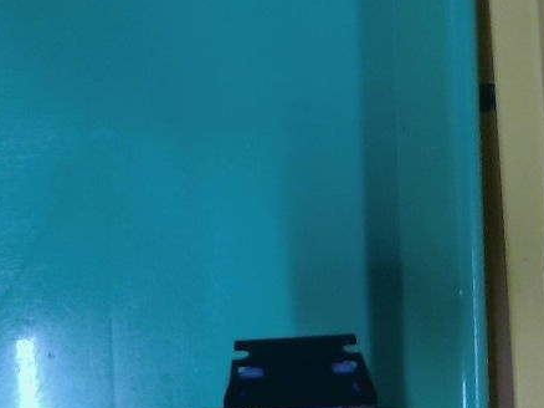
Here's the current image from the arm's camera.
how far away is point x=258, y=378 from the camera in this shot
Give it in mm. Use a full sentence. Seen from the camera, point x=258, y=378 lies at a depth of 142 mm.
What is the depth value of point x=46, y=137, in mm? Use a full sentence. The camera is separated from point x=46, y=137 by 205 mm.
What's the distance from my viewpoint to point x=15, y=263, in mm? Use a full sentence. Relative to the camera, point x=15, y=263 sits at a depth of 204 mm.
